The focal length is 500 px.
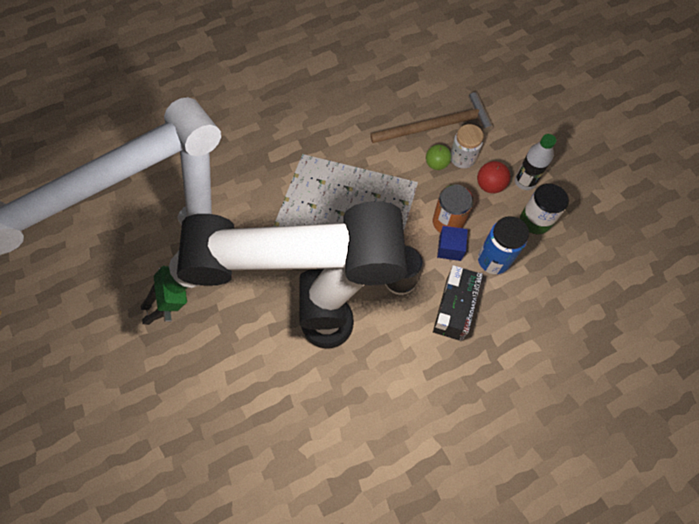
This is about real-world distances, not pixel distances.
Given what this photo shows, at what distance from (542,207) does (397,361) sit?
1.461 feet

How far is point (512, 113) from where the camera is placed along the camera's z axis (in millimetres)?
1285

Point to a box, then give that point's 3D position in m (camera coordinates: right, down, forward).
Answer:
[457,303], at (0.219, 0.084, 1.010)

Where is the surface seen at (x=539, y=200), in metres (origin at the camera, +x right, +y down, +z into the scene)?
(0.404, -0.131, 1.060)

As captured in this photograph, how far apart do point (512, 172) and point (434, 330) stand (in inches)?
17.93

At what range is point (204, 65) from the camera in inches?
53.92

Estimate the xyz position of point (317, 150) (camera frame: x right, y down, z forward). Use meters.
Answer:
(-0.080, -0.280, 1.253)

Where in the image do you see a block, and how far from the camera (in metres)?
(452, 243), 1.087 metres

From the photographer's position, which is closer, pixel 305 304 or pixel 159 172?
pixel 305 304

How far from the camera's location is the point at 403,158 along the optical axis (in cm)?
123.8

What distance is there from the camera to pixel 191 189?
926 millimetres

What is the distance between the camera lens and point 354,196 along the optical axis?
3.933 ft

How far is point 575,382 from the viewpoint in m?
1.02

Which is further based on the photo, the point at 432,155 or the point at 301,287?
the point at 432,155

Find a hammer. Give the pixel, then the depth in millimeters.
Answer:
(439,121), 1250 millimeters

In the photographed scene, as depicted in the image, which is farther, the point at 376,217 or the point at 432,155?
the point at 432,155

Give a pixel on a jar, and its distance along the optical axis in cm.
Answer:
(503, 244), 98.4 cm

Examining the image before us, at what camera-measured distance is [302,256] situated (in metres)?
0.72

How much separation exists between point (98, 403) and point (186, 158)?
0.55 m

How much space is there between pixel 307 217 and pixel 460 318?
1.411ft

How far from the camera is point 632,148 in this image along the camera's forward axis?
123.6 centimetres
